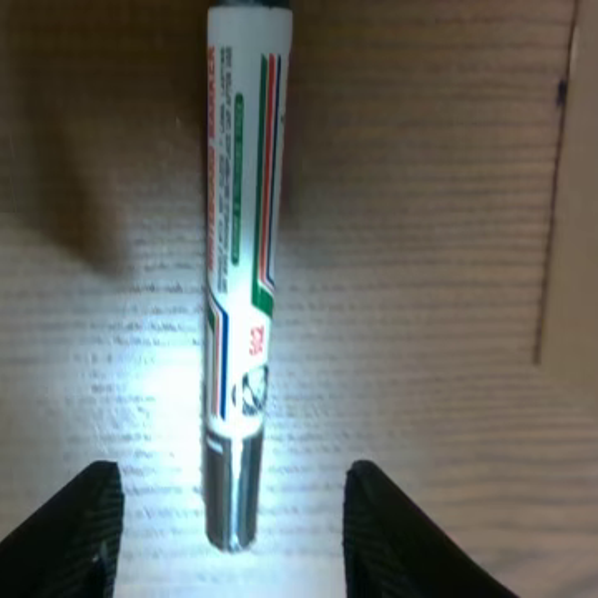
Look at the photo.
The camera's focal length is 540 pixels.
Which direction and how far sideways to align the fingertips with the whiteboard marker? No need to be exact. The side-to-side move that centers the gripper on the whiteboard marker is 5 millimetres to the right.
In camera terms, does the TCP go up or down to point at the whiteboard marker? To be aimed dead at the whiteboard marker, I should move in my camera view up.
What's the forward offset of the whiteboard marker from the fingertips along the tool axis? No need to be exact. Moving straight along its axis, the tool tip reaches the level of the whiteboard marker after 35 millimetres.
